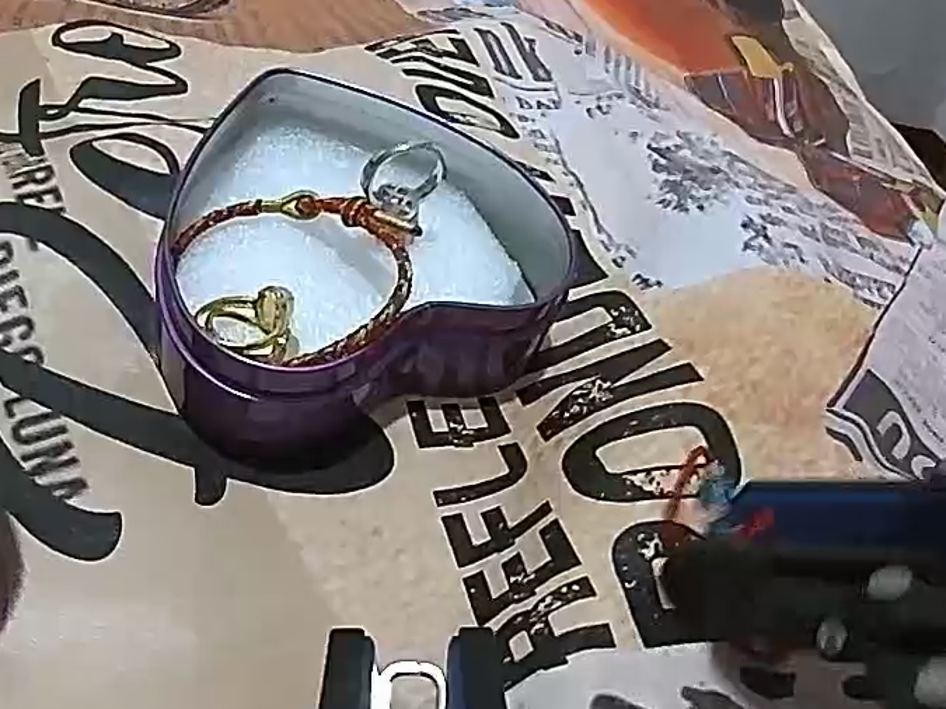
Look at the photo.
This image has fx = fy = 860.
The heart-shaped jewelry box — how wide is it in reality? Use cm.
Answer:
9.6
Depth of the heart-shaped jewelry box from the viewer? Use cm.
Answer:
18.5
